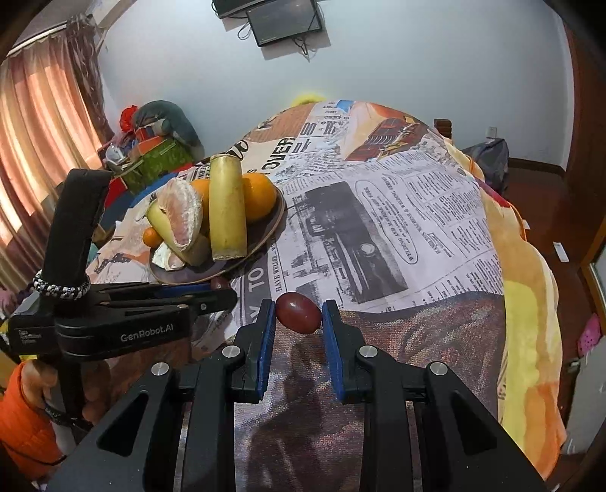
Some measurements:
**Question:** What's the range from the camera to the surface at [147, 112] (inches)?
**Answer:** ~49.8 inches

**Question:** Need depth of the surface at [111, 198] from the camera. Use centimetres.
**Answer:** ~90.0 centimetres

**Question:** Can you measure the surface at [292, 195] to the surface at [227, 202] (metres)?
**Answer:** ~0.107 metres

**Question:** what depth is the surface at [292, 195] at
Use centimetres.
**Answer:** ~29.3 centimetres

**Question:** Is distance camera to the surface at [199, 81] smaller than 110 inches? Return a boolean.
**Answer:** true

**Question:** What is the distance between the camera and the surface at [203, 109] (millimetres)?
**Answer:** ~1383 millimetres

